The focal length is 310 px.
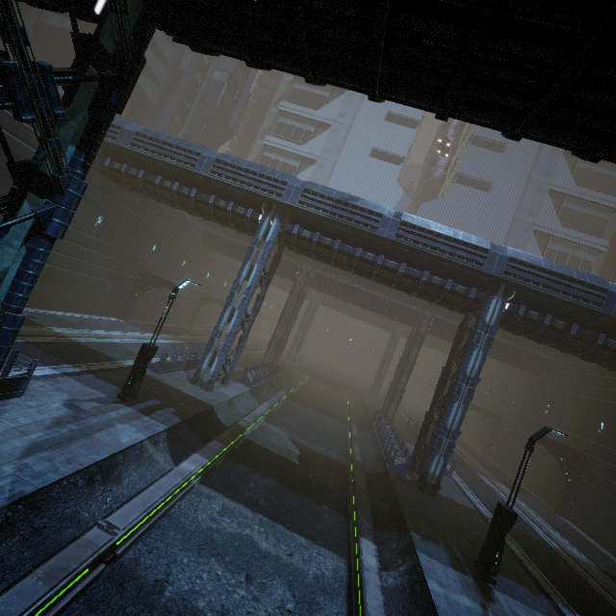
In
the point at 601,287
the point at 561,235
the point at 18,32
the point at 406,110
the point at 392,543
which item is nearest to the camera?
the point at 18,32

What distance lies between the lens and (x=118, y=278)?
26297 millimetres

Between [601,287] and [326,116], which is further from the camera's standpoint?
[326,116]

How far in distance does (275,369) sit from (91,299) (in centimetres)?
1661

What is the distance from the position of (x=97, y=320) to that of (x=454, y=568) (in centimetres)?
2665

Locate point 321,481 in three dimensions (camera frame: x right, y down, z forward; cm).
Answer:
(69, 862, 1529)

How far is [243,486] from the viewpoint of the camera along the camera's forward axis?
12227mm

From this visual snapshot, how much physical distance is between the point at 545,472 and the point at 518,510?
369 inches

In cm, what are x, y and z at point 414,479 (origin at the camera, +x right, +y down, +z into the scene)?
(606, 980, 1756)

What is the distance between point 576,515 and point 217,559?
87.9 feet

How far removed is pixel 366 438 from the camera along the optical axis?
24750 mm

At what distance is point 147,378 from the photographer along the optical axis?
16.3 m

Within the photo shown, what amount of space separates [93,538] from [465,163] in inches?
2044

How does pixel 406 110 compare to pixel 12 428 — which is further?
pixel 406 110

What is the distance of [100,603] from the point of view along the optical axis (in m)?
6.25

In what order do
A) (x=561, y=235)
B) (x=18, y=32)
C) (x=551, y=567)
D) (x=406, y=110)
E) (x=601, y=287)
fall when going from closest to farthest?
(x=18, y=32), (x=551, y=567), (x=601, y=287), (x=561, y=235), (x=406, y=110)

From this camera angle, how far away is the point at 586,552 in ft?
56.3

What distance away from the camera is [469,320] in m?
18.6

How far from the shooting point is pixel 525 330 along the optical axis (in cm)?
1722

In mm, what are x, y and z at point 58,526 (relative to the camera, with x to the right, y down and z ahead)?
(-5787, 5051, 7137)

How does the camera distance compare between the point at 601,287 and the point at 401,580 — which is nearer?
the point at 401,580

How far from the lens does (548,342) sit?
58.0 ft

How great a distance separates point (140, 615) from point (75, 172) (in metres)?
9.17
